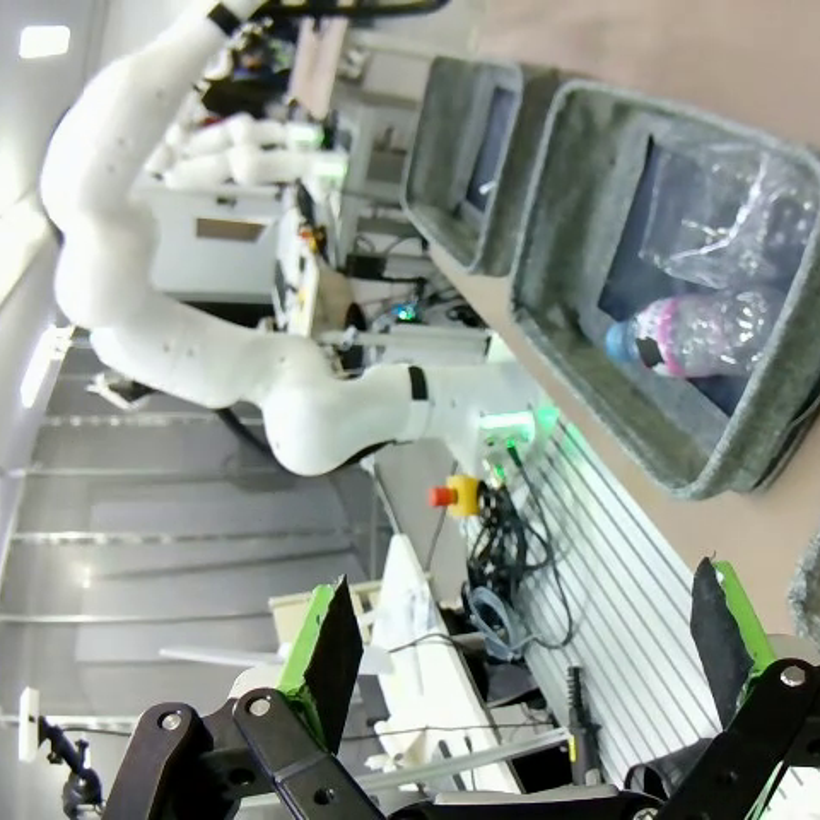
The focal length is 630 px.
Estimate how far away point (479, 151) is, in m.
0.779
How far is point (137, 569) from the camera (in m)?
3.036
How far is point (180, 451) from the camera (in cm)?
382.8
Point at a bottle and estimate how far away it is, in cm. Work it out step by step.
Position in the image: (691, 333)
Edge pixels: (692, 293), (699, 377)
Apparent size = sqrt((699 - 692)^2 + (377 - 293)^2) = 84 px
True size: about 5.6 cm
Distance = focal length * true size / apparent size = 630 * 5.6 / 84 = 42.0 cm
